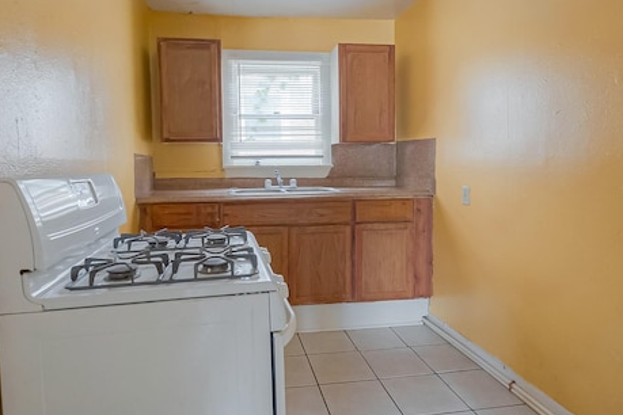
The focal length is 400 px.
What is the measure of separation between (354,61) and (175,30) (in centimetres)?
141

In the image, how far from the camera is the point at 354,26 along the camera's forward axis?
3.26 meters

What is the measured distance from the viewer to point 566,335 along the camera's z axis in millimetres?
1762

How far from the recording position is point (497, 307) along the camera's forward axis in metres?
2.19

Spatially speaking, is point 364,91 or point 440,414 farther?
point 364,91

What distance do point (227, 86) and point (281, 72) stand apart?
18.0 inches

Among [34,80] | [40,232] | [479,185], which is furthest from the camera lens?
[479,185]

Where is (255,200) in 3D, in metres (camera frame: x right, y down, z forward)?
(-0.37, -0.05, 2.58)

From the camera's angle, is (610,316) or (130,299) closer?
(130,299)

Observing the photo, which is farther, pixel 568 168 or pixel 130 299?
pixel 568 168

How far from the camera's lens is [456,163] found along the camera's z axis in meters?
2.52

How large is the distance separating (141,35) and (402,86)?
2.00m

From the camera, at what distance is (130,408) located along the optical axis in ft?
3.11

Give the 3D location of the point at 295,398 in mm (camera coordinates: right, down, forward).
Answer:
(-86, 926, 2003)

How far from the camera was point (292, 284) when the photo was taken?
2664 millimetres

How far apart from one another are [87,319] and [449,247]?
7.34 feet

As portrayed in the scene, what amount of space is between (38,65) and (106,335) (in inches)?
33.6

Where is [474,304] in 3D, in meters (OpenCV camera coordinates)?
(0.93, 0.55, 2.39)

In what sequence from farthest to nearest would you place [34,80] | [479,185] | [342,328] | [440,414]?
[342,328], [479,185], [440,414], [34,80]

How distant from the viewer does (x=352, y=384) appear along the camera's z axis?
214 centimetres

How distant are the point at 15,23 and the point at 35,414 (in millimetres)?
1008

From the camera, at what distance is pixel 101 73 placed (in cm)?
174

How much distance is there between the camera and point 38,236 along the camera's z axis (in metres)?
0.92
